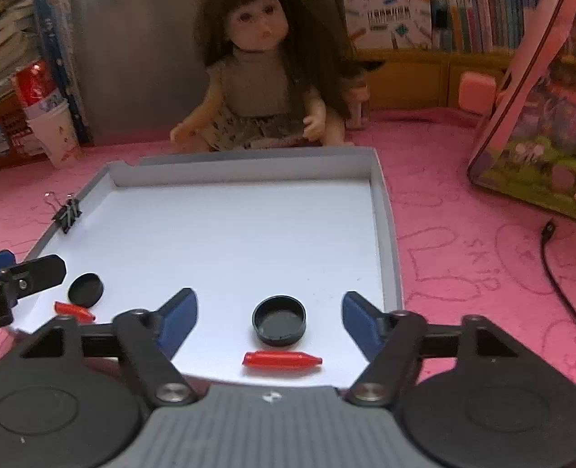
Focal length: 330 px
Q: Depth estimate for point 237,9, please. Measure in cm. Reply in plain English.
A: In this image, the depth of point 237,9 is roughly 28.6 centimetres.
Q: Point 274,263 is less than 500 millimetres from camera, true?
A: yes
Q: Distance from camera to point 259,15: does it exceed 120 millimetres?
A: yes
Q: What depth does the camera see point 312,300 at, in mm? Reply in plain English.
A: From where the picture was taken, point 312,300 is about 229 millimetres away.
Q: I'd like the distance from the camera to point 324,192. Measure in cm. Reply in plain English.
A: The estimated depth of point 324,192 from the camera is 31.6 centimetres.
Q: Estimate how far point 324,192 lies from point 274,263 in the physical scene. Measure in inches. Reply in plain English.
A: Measured in 3D, the distance from point 274,263 to point 324,192 is 3.8 inches.
